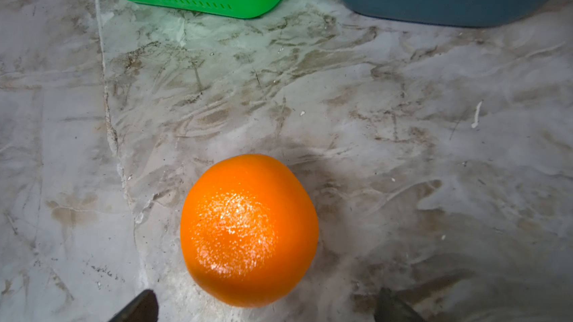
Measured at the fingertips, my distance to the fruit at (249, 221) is 3.3 cm.
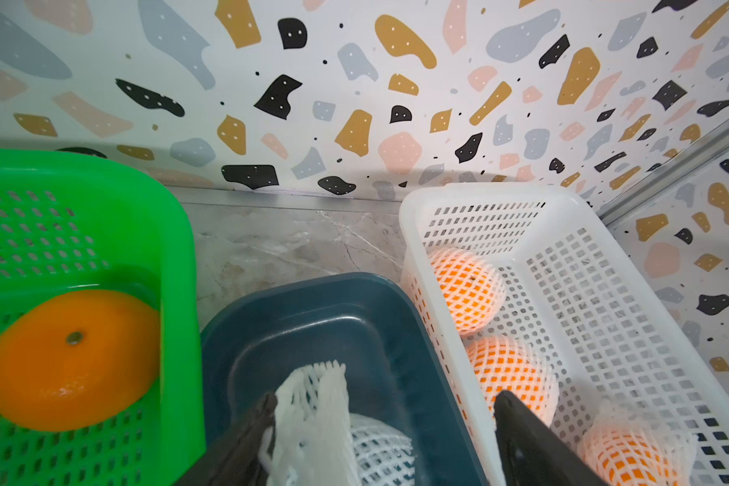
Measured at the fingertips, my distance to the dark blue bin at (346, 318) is 16.7 cm.
